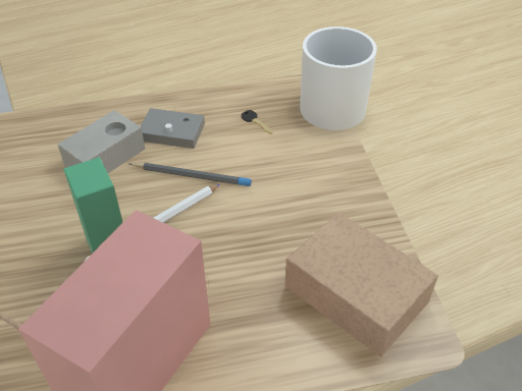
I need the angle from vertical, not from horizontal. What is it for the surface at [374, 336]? Roughly 0 deg.
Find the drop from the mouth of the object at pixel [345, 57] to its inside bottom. Roughly 3.4 inches.
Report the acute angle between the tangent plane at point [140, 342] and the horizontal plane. Roughly 90 deg.
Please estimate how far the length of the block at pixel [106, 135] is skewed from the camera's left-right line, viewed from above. Roughly 49 deg.
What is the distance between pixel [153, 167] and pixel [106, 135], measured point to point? Roughly 2.4 inches.
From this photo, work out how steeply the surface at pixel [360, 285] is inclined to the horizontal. Roughly 0 deg.
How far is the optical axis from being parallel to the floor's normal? Roughly 44 deg.
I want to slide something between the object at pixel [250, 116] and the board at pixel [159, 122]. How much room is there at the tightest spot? Roughly 1.8 inches.
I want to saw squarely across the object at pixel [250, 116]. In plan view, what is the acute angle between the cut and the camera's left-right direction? Roughly 40 deg.
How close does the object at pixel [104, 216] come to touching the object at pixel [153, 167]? Roughly 3.3 inches.
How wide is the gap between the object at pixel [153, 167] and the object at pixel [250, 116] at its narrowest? Roughly 3.3 inches.
